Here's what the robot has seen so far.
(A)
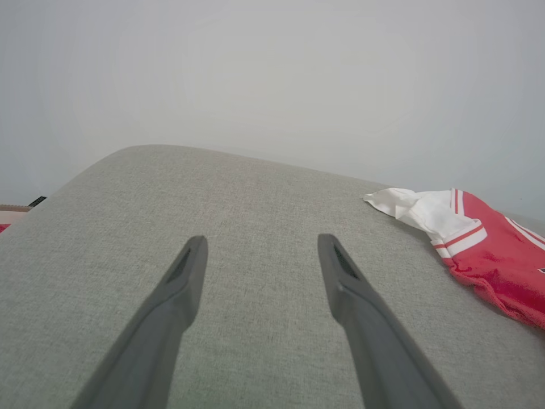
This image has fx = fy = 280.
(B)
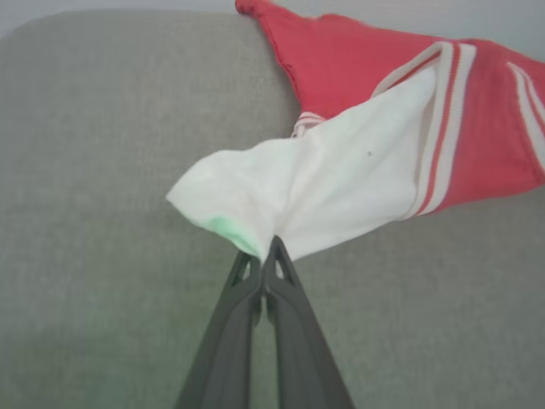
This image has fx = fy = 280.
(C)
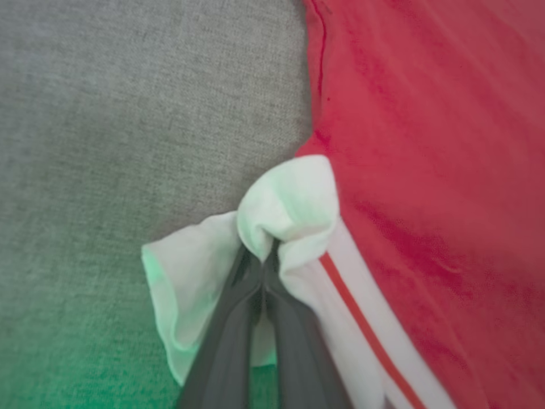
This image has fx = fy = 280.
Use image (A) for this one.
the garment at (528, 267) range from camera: 268 millimetres
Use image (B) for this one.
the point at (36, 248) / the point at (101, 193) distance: 49 millimetres
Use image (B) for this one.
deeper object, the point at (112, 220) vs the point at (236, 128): The point at (236, 128)
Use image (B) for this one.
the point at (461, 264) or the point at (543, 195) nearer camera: The point at (461, 264)
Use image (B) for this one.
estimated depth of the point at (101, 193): 180 millimetres
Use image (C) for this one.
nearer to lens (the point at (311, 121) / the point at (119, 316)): The point at (119, 316)
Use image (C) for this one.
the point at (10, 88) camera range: 81 millimetres
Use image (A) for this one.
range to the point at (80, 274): 219 millimetres
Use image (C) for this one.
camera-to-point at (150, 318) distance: 81 millimetres
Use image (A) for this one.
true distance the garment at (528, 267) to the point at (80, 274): 406 millimetres
